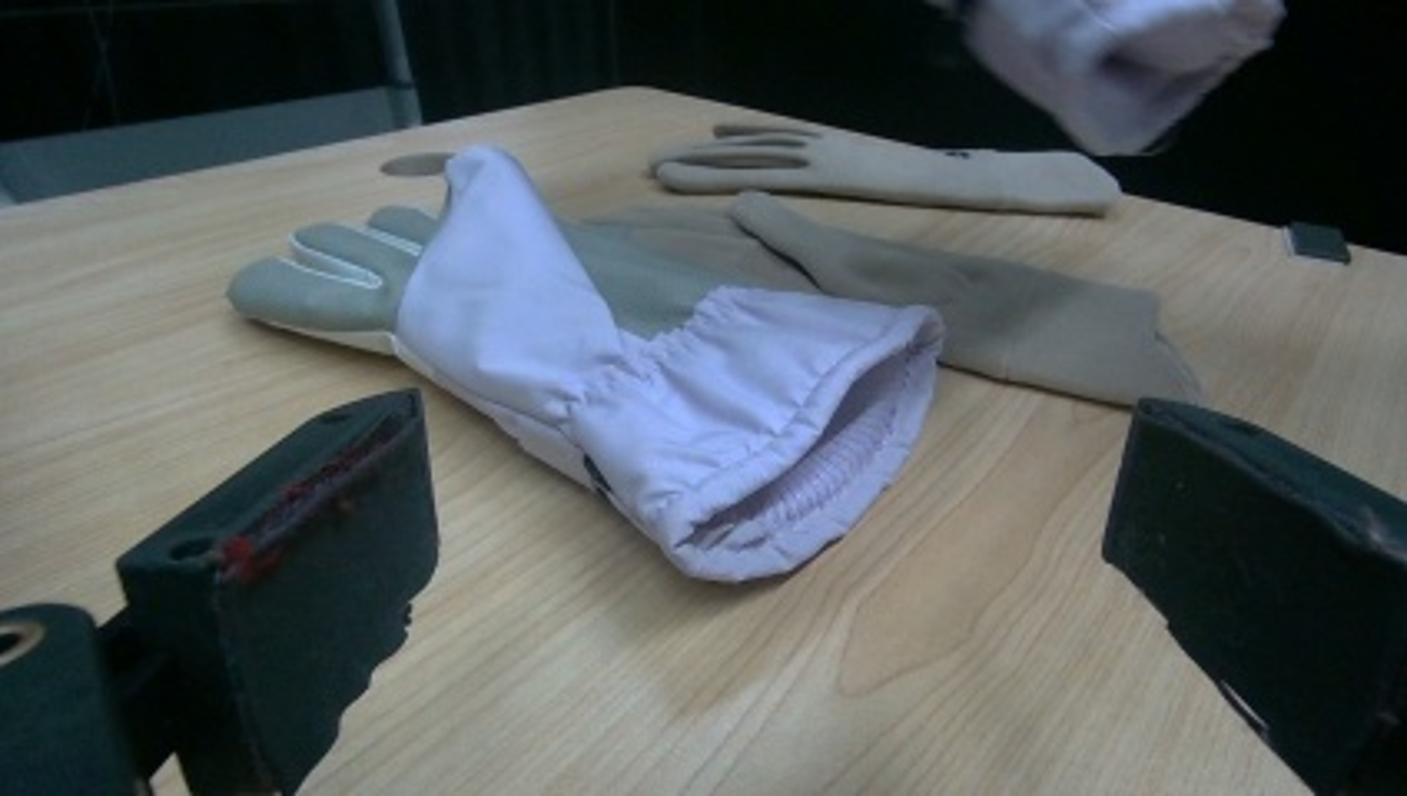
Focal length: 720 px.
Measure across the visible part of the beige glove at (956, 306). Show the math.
Actual size ≈ 25.0 cm
Edges: (607, 217), (1186, 365)
Apparent size = sqrt((1186 - 607)^2 + (365 - 217)^2) = 598 px
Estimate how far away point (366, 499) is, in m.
0.075
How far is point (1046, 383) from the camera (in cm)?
24.0
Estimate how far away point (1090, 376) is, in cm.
24.2
